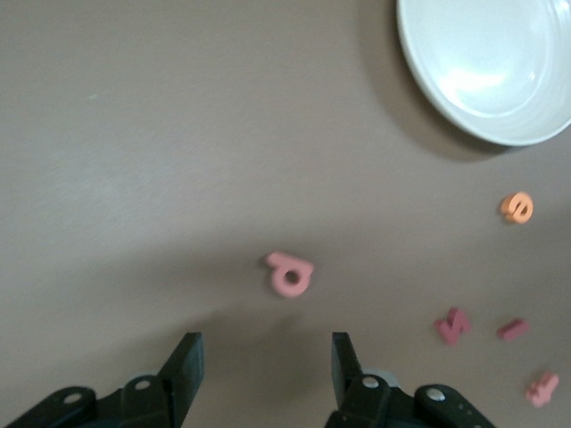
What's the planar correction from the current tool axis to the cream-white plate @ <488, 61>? right 17.8 centimetres, up 18.1 centimetres
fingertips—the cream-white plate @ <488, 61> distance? around 28.9 centimetres
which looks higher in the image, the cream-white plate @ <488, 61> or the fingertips the cream-white plate @ <488, 61>
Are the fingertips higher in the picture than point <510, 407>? yes
